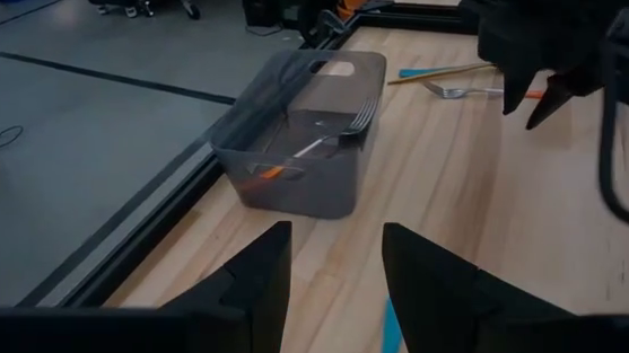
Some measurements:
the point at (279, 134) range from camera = 46 centimetres.
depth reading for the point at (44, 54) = 312 centimetres.
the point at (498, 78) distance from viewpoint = 51 centimetres.
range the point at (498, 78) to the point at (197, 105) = 201 centimetres.
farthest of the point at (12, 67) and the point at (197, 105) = The point at (12, 67).
